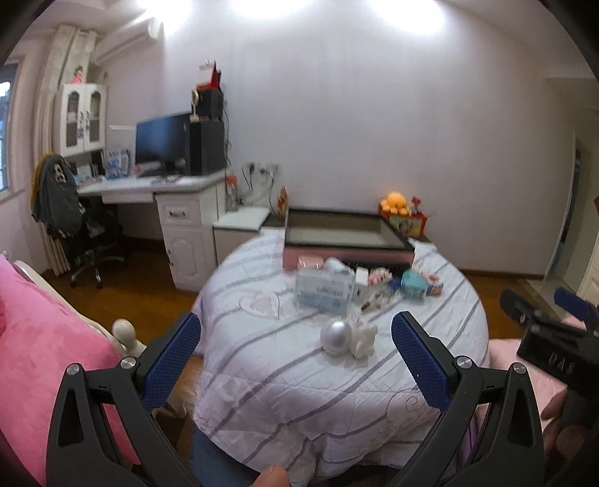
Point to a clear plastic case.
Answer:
(324, 290)

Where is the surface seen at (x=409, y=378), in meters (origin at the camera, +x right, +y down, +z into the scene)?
(0.143, 0.164, 0.227)

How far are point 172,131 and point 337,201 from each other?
4.353ft

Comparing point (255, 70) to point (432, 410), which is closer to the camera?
point (432, 410)

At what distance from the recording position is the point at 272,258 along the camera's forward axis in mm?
489

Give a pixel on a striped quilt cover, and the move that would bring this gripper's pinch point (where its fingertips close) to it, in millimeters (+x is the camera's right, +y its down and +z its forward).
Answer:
(300, 375), offset (7, 116, 112)

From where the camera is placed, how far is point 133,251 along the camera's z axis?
6.030 ft

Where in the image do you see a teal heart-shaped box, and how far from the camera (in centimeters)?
(414, 283), 37.8 centimeters

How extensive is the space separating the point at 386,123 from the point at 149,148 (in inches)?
69.46

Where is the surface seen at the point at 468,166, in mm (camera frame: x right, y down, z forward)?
(1408, -647, 1378)

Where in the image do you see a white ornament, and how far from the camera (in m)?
(346, 335), 0.262 m

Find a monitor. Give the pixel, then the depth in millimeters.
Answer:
(161,142), 1389 millimeters

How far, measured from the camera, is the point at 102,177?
1584 mm

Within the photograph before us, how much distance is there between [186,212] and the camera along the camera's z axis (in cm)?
119.7

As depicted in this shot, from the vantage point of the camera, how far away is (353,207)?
1.644 metres

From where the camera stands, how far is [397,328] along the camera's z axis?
0.100 m

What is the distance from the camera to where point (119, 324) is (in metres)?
0.440

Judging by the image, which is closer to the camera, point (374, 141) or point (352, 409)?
point (352, 409)

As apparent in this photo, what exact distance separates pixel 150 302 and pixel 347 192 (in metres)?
1.569

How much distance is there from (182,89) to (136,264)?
1.501 meters

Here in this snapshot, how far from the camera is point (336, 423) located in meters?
0.213

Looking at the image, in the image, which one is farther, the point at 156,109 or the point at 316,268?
the point at 156,109

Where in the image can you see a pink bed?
(41, 330)
